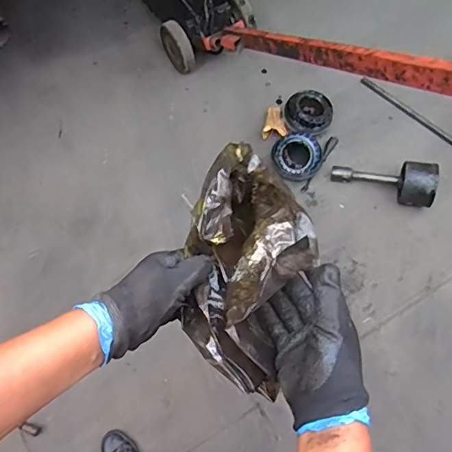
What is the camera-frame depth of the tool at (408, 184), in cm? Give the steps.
Edge pixels: (330, 177), (438, 186)
Real size across the line of sight ≈ 33.4 cm
Size in pixels = √((438 - 330)² + (186 - 177)²) = 108 px
Focal length ≈ 480 px
Distance = focal length · real size / size in pixels = 480 · 33.4 / 108 = 148.4 cm
